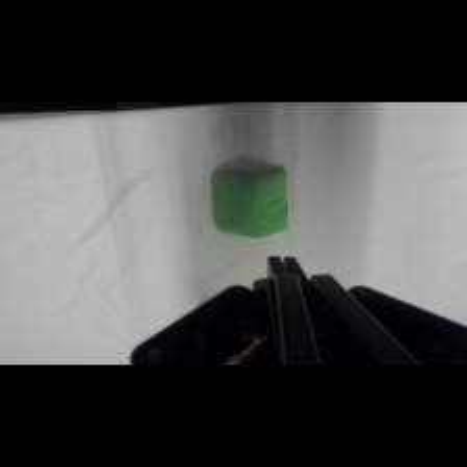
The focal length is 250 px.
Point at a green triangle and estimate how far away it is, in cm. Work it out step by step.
Position in the image: (249, 199)
Endpoints: (249, 159), (249, 236)
Size in the image = 236 - 159 = 77 px
True size ≈ 10.2 cm
Depth = focal length × true size / size in the image = 250 × 10.2 / 77 = 33.1 cm
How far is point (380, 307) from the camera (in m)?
0.101
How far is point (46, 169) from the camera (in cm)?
32.2
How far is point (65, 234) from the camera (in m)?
0.343
